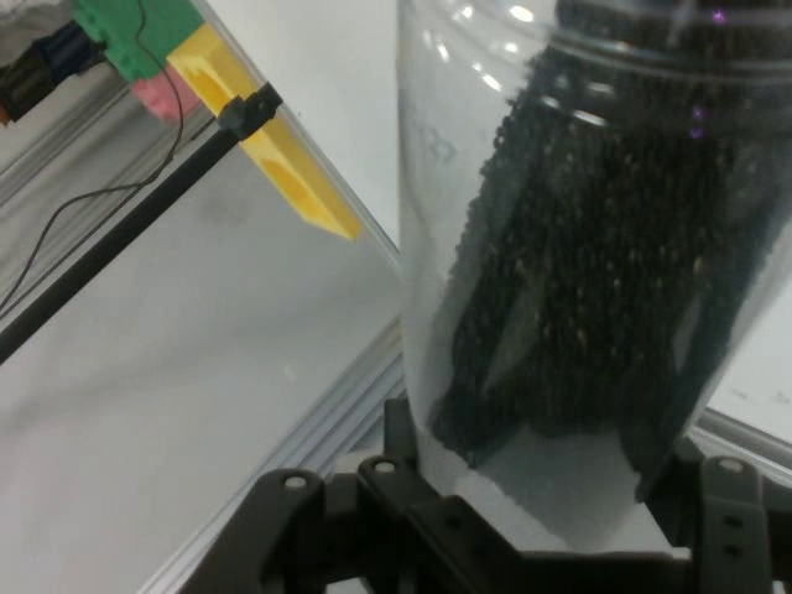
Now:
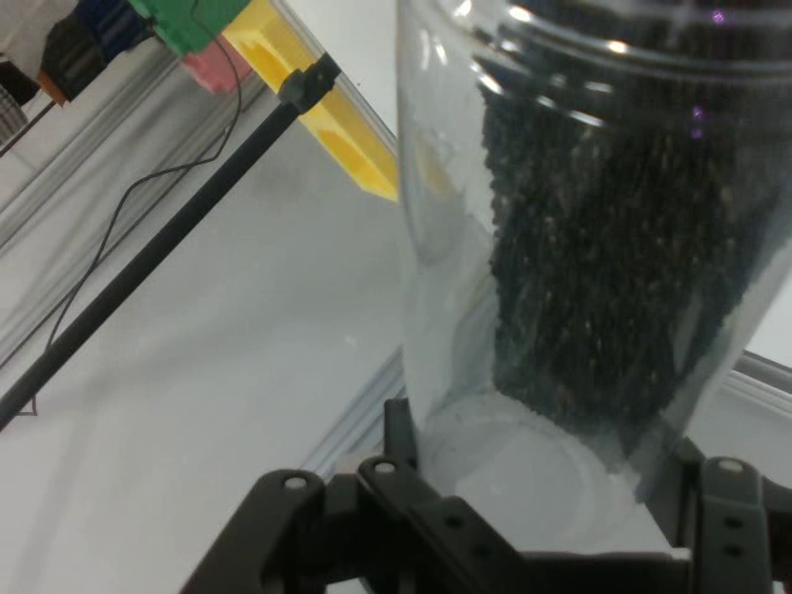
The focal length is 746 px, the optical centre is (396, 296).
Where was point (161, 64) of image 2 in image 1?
[111, 91]
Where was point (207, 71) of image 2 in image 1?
[156, 98]
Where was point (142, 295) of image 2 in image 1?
[76, 320]
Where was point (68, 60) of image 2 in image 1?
[14, 80]
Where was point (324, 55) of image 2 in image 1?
[266, 84]
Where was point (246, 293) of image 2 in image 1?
[184, 322]
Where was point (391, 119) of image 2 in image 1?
[330, 149]
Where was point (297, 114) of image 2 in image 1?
[237, 140]
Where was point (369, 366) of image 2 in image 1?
[305, 399]
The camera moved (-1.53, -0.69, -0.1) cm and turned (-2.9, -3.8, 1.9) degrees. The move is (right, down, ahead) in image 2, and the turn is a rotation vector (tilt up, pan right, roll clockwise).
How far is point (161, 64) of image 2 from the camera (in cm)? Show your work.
Match in image 1: (111, 91)
Lens distortion: small
Without the rotation = (111, 91) rotated by (2.9, 3.8, -1.9) degrees = (155, 64)
Parallax in x = 155 - 161 = -6 px, too small to triangulate
Estimated depth ~ 287.4 cm
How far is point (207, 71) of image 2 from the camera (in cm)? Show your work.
Match in image 1: (156, 98)
Lens distortion: small
Without the rotation = (156, 98) rotated by (2.9, 3.8, -1.9) degrees = (200, 69)
Parallax in x = 200 - 207 = -7 px, too small to triangulate
Estimated depth ~ 208.2 cm
